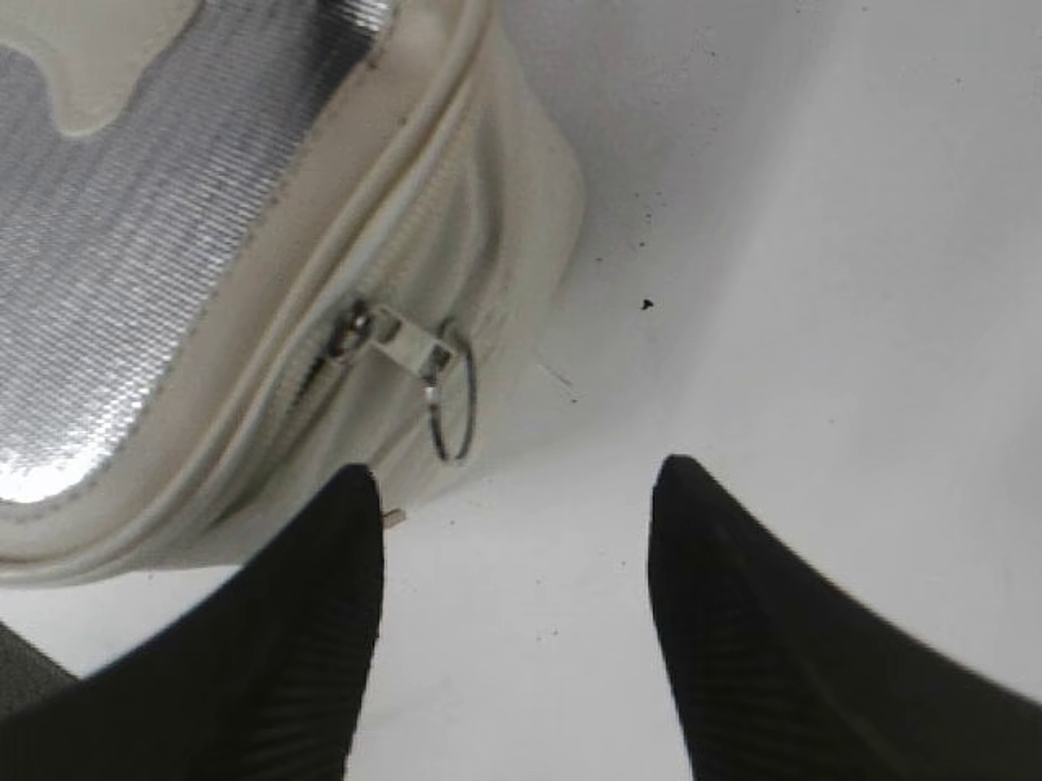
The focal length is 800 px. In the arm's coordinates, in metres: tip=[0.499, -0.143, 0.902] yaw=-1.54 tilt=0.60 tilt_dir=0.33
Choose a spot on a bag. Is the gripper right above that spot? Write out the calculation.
Bag: at (290, 215)
Going straight down, the gripper lands at: (592, 499)
Gap right in the picture: about -0.035 m
Gap up in the picture: about 0.049 m
Picture right, in the arm's axes = (cos(yaw), sin(yaw)) = (cos(-1.54), sin(-1.54)) = (0.031, -1.000)
Picture up, in the arm's axes = (-sin(yaw), cos(yaw)) = (1.000, 0.031)
Move = gap right * picture right + gap up * picture up = -0.035 * (0.031, -1.000) + 0.049 * (1.000, 0.031) = (0.048, 0.037) m
New position = tip + move = (0.499, -0.143) + (0.048, 0.037) = (0.547, -0.106) m
Length of the move = sqrt(0.048^2 + 0.037^2) = 0.061 m
Lined up (within 0.02 m)? 0.061 >= 0.02, so no
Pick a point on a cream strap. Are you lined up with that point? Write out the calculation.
Cream strap: at (91, 47)
Going straight down, the gripper lands at: (592, 499)
Gap right in the picture: about -0.074 m
Gap up in the picture: about 0.084 m
Picture right, in the arm's axes = (cos(yaw), sin(yaw)) = (cos(-1.54), sin(-1.54)) = (0.031, -1.000)
Picture up, in the arm's axes = (-sin(yaw), cos(yaw)) = (1.000, 0.031)
Move = gap right * picture right + gap up * picture up = -0.074 * (0.031, -1.000) + 0.084 * (1.000, 0.031) = (0.082, 0.077) m
New position = tip + move = (0.499, -0.143) + (0.082, 0.077) = (0.581, -0.066) m
Length of the move = sqrt(0.082^2 + 0.077^2) = 0.112 m
Lined up (within 0.02 m)? 0.112 >= 0.02, so no
